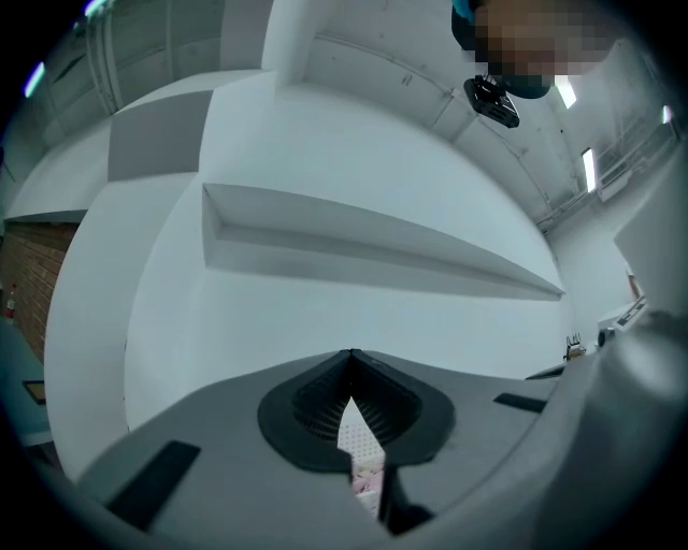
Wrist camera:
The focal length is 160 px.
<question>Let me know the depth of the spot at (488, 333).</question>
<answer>59 centimetres</answer>
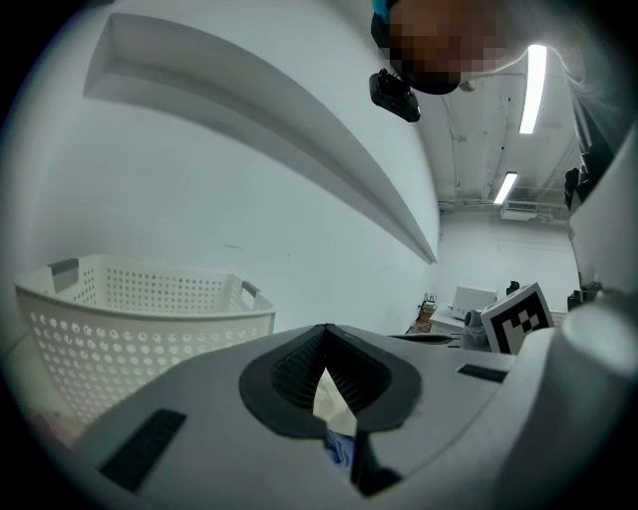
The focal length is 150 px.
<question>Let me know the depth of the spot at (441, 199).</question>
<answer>316 centimetres</answer>
